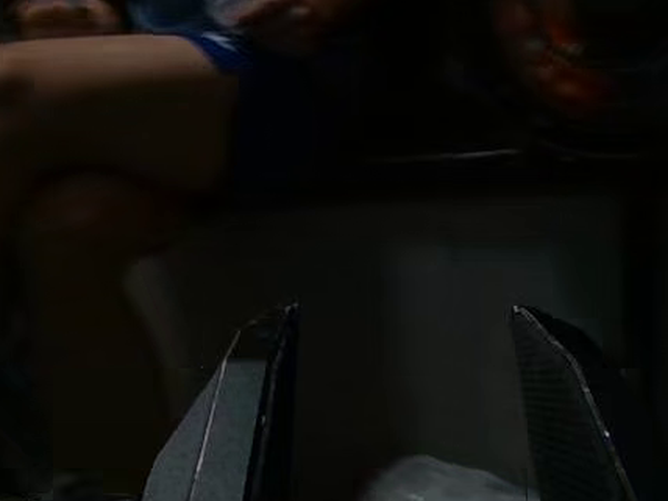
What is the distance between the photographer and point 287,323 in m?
0.101

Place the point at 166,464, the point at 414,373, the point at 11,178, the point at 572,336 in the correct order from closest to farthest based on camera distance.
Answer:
1. the point at 166,464
2. the point at 572,336
3. the point at 11,178
4. the point at 414,373

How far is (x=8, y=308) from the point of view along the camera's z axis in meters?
0.598

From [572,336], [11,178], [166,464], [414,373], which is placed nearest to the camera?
[166,464]

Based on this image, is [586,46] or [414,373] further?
[414,373]

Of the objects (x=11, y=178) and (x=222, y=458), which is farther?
(x=11, y=178)

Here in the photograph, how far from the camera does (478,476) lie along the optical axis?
85.0cm

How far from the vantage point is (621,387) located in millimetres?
85

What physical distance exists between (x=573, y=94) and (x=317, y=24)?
35.1 centimetres

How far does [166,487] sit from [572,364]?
0.055 meters

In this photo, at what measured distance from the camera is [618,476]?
0.070 meters

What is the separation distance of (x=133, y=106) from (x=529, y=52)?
15.30 inches

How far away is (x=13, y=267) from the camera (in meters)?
0.584

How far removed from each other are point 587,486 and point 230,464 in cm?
4.4

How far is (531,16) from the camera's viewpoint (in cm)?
60.1

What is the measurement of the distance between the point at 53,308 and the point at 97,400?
0.328 feet

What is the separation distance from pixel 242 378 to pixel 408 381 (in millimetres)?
813

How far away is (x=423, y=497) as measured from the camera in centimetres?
74.1

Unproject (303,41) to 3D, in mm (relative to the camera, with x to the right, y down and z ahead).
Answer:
(-37, -259, 771)

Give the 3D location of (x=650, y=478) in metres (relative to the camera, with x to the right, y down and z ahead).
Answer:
(0.035, 0.025, 0.069)

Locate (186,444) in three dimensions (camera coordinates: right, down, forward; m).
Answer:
(-0.017, 0.023, 0.075)

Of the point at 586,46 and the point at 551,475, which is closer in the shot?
the point at 551,475

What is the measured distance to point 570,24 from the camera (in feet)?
1.916
